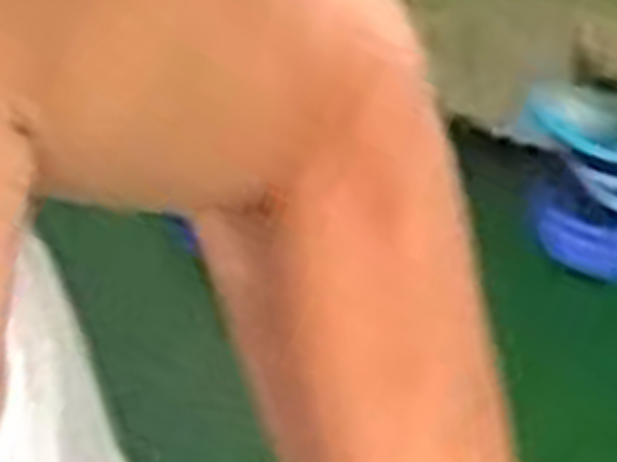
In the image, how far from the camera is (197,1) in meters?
0.326

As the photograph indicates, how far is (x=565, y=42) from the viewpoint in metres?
1.074

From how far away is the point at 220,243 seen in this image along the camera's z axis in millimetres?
458

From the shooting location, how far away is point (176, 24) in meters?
0.320

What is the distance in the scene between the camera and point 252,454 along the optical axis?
862mm

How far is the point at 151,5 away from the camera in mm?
304

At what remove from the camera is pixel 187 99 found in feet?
1.118

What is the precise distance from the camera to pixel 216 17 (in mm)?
339

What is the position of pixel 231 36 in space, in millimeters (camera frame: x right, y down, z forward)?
(-16, -42, 350)

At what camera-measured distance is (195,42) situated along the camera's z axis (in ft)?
1.092
